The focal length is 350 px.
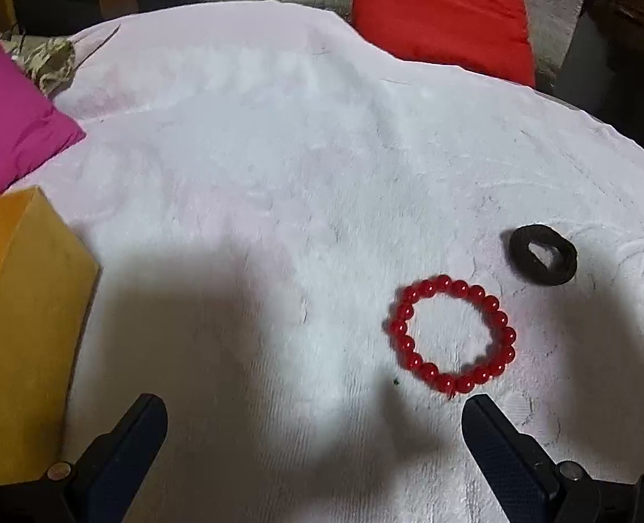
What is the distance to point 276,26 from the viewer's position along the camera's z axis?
380 millimetres

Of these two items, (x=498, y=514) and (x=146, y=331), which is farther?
(x=146, y=331)

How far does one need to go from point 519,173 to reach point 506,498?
257 mm

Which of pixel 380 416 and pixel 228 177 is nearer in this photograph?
pixel 380 416

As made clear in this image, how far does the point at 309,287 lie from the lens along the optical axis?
6.67 inches

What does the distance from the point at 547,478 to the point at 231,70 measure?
1.433 ft

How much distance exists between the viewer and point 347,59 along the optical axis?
34.7 cm

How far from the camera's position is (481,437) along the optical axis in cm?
8.8

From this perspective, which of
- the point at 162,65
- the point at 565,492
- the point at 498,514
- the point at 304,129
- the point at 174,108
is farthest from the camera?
the point at 162,65

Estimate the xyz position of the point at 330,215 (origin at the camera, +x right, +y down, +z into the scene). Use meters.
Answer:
(0.005, -0.027, 0.202)

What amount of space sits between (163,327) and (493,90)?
1.566 feet

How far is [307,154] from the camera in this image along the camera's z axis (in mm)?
247

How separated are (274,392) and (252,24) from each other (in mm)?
457

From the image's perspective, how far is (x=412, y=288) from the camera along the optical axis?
16.9 cm

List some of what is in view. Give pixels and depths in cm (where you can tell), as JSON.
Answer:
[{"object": "red bead bracelet", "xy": [453, 341]}, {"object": "white towel", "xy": [284, 193], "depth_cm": 21.5}, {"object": "black ring", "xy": [543, 255]}, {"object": "orange box", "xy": [1, 317]}]

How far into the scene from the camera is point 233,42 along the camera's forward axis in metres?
0.366

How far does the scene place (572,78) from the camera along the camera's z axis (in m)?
0.712

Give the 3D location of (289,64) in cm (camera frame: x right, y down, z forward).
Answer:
(-3.5, -22.9, 35.4)
